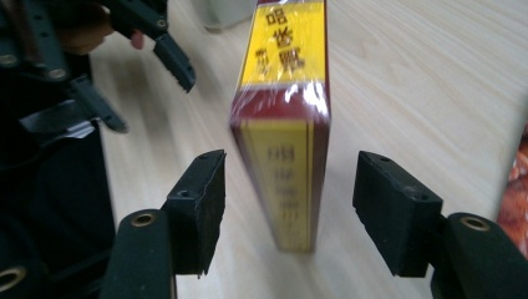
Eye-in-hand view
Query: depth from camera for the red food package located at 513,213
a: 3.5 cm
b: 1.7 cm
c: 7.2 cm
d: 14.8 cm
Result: d
